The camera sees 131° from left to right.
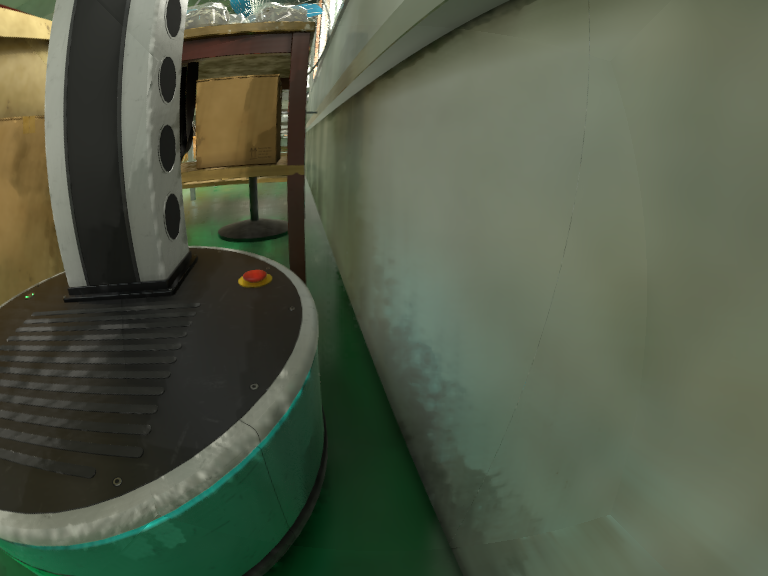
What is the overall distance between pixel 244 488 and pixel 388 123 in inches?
21.08

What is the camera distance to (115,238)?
33.1cm

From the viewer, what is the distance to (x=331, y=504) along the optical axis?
1.325ft

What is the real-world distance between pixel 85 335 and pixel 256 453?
258 millimetres

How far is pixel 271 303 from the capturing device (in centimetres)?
37.7

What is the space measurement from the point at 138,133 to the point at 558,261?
443 mm

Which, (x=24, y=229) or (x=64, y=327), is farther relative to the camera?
(x=24, y=229)

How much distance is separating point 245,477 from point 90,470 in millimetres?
118

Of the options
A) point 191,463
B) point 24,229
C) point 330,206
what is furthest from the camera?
point 330,206

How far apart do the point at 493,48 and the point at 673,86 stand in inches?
6.70

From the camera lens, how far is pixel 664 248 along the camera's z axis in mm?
115

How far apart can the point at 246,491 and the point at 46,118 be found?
49.9cm

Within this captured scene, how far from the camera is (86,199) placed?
29.7 cm

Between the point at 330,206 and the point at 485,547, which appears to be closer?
the point at 485,547

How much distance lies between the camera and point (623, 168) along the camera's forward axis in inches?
5.18

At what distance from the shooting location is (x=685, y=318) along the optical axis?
0.10 metres

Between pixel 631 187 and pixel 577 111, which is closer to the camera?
pixel 631 187

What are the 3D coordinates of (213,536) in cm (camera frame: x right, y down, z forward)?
(-13.1, 19.1, 18.4)

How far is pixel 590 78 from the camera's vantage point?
137 mm

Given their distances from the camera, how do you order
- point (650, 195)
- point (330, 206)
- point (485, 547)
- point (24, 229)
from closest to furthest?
point (650, 195)
point (485, 547)
point (24, 229)
point (330, 206)

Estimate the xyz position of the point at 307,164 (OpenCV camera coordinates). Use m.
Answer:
(-0.870, -1.404, 3.566)

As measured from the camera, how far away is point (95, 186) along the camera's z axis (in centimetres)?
29.6

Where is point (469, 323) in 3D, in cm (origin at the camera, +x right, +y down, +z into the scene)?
(8.0, 3.3, 30.6)
